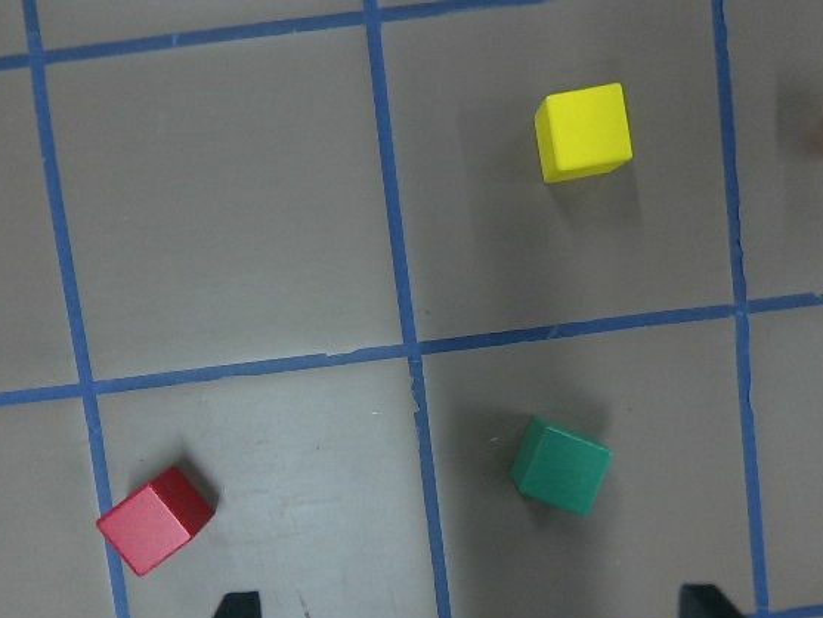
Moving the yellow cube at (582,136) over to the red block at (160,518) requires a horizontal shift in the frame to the left.
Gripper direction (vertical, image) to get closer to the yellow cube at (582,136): up.
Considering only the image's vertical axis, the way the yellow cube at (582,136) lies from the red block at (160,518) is up.
